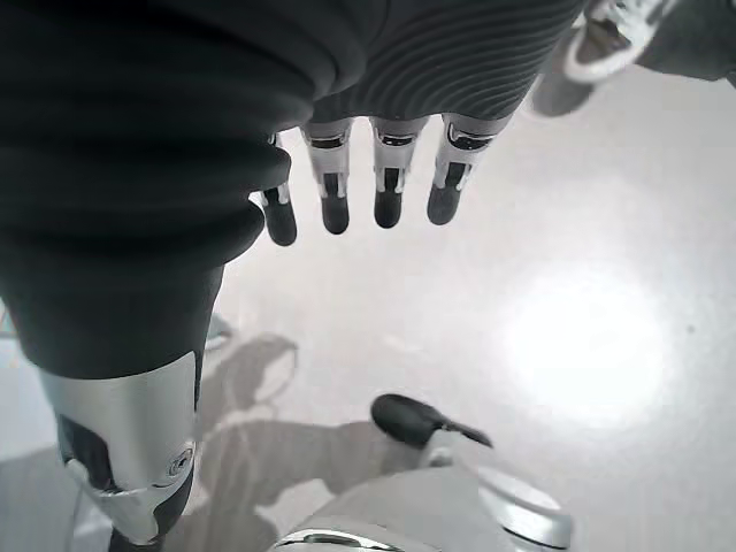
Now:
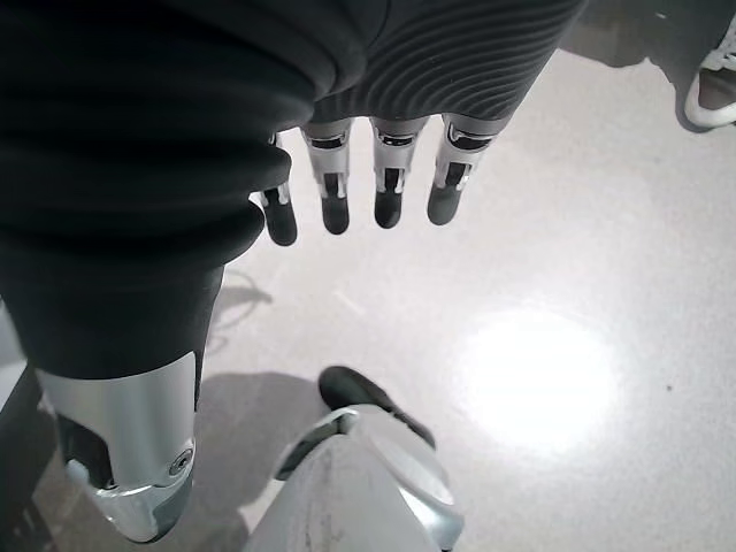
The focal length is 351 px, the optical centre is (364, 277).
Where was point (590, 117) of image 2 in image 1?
[695, 213]
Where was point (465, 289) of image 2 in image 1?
[578, 400]
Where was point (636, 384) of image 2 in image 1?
out of view
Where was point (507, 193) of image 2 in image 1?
[612, 296]
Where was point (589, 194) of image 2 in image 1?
[709, 294]
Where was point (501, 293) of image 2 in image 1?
[622, 406]
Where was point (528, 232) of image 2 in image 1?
[643, 338]
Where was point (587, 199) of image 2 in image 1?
[707, 300]
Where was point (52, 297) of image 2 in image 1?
on the gripper
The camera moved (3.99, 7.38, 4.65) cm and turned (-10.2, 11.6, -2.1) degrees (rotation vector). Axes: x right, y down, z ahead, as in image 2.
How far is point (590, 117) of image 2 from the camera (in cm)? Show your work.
Match in image 1: (695, 213)
Lens distortion: small
Without the rotation = (695, 213) rotated by (10.2, -11.6, 2.1) degrees = (594, 170)
Shift in y = 170 - 117 = 53 px
Pixels from centre = 170 - 277 = -107 px
Depth = (focal length · move down - pixels from centre · move ahead) / shift = (351 · 7.38 - (-107) · 4.65) / 53 = (2590.38 - (-497.55)) / 53 = 3087.93 / 53 = 58.3 cm
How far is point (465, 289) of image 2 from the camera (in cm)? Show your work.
Match in image 1: (578, 400)
Lens distortion: small
Without the rotation = (578, 400) rotated by (10.2, -11.6, 2.1) degrees = (481, 331)
Shift in y = 331 - 289 = 42 px
Pixels from centre = 331 - 277 = 54 px
Depth = (focal length · move down - pixels from centre · move ahead) / shift = (351 · 7.38 - 54 · 4.65) / 42 = (2590.38 - 251.1) / 42 = 2339.28 / 42 = 55.7 cm
